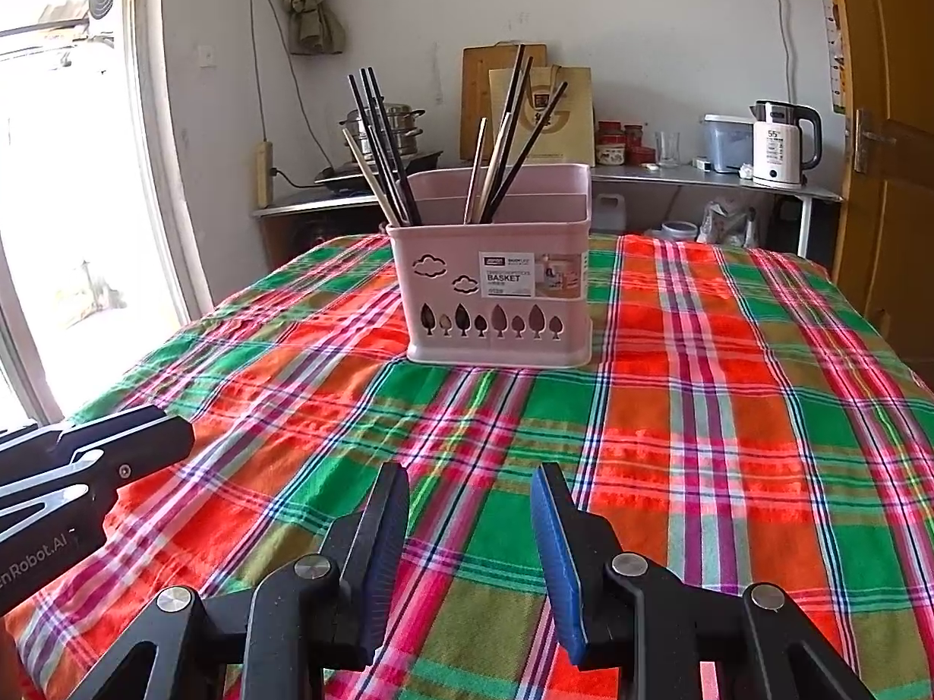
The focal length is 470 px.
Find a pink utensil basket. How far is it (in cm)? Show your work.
Location: (496, 294)
Endpoints: (397, 267), (586, 265)
Apparent span = sqrt((586 - 397)^2 + (267 - 265)^2) = 189 px
Real span ≈ 13.8 cm
Depth = focal length * real span / apparent span = 470 * 13.8 / 189 = 34.3 cm
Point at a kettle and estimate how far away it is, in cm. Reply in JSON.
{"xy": [779, 164], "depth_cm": 94.6}
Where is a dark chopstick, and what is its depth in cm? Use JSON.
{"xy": [403, 184], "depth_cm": 35.0}
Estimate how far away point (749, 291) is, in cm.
44.5
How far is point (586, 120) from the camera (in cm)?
123.7
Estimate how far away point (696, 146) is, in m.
1.36
